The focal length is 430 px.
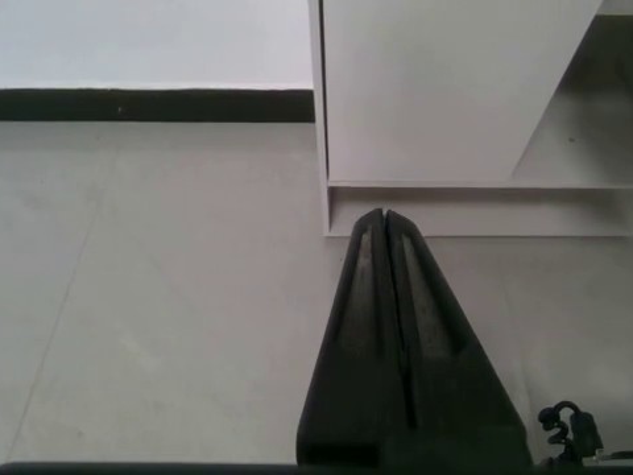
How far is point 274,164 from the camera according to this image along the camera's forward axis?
69.3cm

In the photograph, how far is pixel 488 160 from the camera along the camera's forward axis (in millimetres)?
470

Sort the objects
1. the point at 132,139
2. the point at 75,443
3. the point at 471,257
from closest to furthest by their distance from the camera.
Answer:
the point at 75,443 → the point at 471,257 → the point at 132,139

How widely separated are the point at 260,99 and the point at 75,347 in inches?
17.36

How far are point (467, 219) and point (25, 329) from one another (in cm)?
60.4

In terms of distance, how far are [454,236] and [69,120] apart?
0.655m

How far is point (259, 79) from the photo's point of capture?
26.68 inches

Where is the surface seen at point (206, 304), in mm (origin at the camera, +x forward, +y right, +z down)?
(574, -144, 88)

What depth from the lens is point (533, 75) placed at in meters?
0.377

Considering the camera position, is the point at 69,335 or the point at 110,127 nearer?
the point at 69,335

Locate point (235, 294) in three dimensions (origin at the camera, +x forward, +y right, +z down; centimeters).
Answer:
(57.9, -10.7, 7.7)

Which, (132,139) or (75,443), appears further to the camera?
(132,139)

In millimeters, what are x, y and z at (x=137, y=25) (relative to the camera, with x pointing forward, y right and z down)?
(615, -247, -294)

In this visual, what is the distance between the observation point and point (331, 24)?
1.131ft

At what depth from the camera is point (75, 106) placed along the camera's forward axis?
2.363ft

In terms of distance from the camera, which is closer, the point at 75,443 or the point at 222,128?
the point at 75,443

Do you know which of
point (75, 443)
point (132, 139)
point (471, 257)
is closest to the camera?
point (75, 443)

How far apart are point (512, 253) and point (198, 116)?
1.783 ft

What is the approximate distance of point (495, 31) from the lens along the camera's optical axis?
0.344 m

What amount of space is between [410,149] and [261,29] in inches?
12.07

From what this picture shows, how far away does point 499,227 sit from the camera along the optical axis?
0.602 meters

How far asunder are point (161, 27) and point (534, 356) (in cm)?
66.9

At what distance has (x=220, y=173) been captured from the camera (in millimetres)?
687
